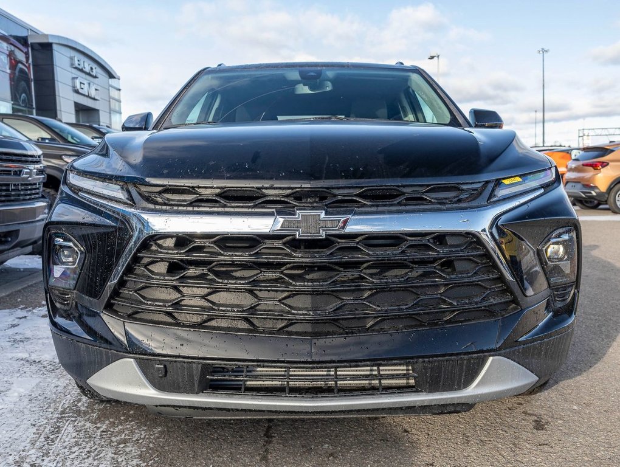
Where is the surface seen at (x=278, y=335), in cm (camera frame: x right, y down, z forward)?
(-10, 33, 172)

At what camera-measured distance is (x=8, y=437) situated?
2055mm

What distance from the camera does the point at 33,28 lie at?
125 ft

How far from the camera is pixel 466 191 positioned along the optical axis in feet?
6.00

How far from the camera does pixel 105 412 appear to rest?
225 centimetres

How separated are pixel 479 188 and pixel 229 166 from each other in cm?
86

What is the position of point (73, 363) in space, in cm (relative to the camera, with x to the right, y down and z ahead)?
(-84, 46, 191)

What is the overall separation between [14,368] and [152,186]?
1.55 m

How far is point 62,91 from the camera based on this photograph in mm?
38406

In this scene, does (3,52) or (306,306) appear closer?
(306,306)

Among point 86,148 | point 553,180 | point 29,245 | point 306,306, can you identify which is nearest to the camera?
point 306,306

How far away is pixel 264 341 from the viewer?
1.71 metres

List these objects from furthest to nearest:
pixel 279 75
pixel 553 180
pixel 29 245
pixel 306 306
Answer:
pixel 29 245 > pixel 279 75 > pixel 553 180 > pixel 306 306

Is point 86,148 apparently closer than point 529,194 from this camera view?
No

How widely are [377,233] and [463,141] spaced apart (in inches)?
25.0

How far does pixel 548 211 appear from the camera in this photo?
1.91 meters

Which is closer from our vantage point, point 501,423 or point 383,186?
point 383,186

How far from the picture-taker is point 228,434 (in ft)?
6.79

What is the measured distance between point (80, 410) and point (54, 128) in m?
6.83

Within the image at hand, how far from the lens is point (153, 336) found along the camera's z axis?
5.75ft

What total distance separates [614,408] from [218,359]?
1.72m

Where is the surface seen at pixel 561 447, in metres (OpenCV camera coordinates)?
(0.93, 0.79, 1.98)

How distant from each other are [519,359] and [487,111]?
5.52 ft
